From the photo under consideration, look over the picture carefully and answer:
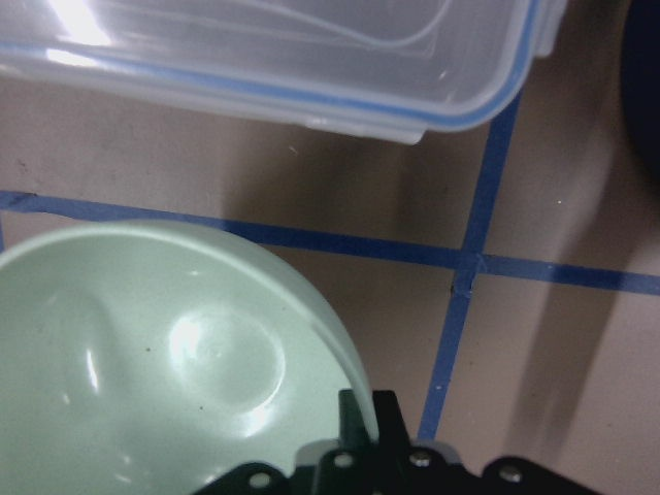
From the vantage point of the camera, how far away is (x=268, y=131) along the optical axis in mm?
216

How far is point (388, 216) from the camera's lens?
22.6 centimetres

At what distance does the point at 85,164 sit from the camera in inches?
8.93

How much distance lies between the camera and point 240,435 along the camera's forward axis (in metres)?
0.19

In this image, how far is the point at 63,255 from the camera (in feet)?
0.50

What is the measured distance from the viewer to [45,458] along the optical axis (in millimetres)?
166

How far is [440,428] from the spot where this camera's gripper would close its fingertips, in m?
0.13

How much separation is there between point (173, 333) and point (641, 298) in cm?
21.7

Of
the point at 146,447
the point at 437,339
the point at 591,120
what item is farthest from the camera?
the point at 437,339

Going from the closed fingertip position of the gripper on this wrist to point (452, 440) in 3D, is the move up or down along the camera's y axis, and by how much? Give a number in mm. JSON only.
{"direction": "down", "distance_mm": 51}

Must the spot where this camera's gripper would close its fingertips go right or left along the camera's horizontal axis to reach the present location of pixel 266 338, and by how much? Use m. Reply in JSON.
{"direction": "left", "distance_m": 0.037}

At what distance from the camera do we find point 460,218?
0.22 metres

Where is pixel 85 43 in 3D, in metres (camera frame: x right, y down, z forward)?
(-0.107, -0.089, 0.207)

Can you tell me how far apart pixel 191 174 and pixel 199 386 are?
0.10 meters

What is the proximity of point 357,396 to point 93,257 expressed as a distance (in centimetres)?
9.7

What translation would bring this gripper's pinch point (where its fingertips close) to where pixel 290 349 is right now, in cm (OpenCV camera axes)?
(-2.7, -2.0, 2.0)

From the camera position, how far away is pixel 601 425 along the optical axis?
0.26m

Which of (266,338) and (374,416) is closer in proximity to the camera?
(374,416)

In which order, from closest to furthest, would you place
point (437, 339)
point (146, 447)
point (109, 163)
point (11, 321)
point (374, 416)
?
point (374, 416) → point (11, 321) → point (146, 447) → point (109, 163) → point (437, 339)

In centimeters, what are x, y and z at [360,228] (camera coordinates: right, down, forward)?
(1.3, -0.9, 22.9)

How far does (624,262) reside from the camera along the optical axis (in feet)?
0.74

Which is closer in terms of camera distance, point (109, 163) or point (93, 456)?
point (93, 456)

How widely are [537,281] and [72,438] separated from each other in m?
0.21

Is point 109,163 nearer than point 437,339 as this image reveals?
Yes

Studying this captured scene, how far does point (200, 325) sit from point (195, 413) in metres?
0.04

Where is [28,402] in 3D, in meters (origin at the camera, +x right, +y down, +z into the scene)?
(-0.106, 0.054, 0.166)

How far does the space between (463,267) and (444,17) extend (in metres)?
0.11
